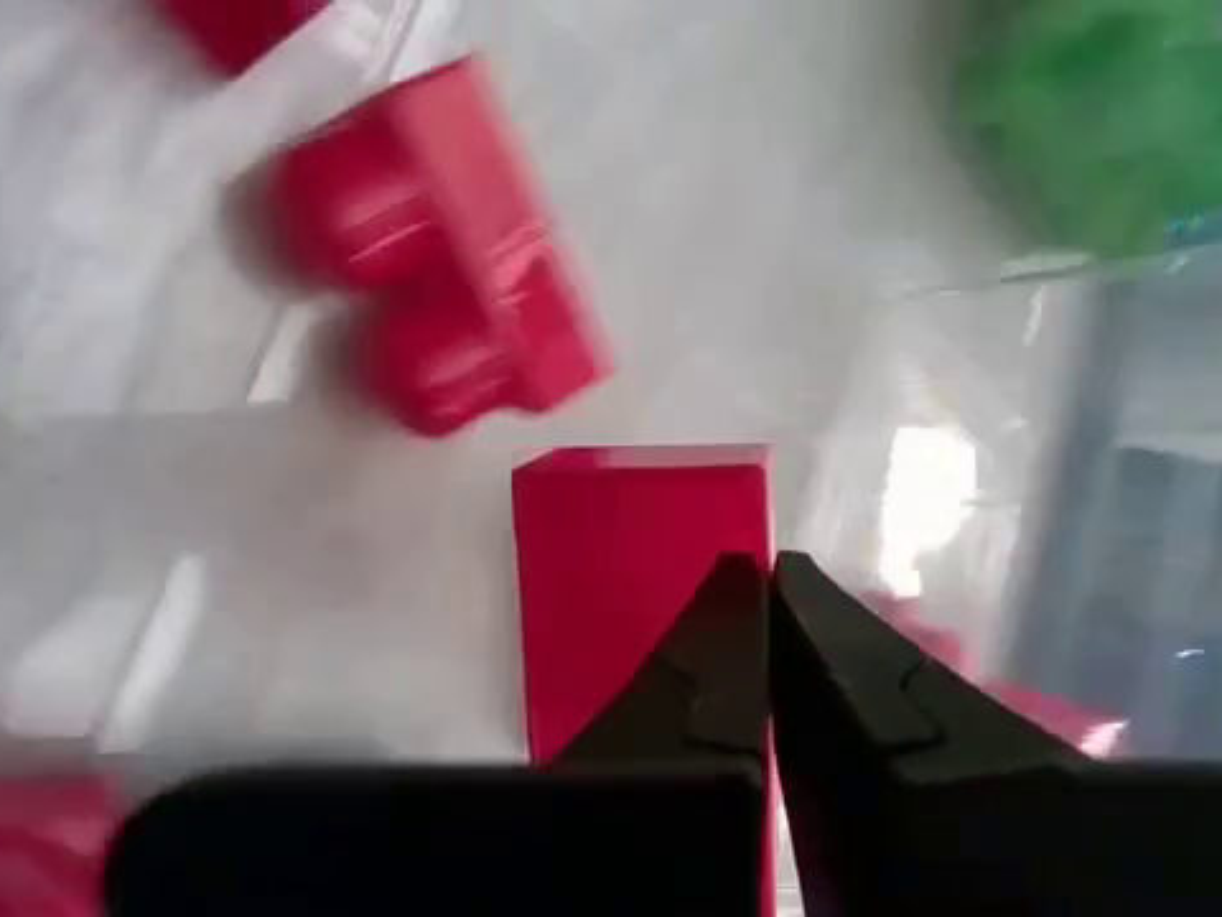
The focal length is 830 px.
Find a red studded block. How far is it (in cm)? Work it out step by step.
Position in the image: (411, 220)
Opposite edges: (361, 106), (489, 408)
Apparent span = √((489 - 361)² + (408 - 106)²) = 328 px
Real span ≈ 5.8 cm
Distance from the camera = focal length · real span / apparent span = 830 · 5.8 / 328 = 14.7 cm
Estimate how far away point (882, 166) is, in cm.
31.3
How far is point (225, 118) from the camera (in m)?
0.15
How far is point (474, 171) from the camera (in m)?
0.15
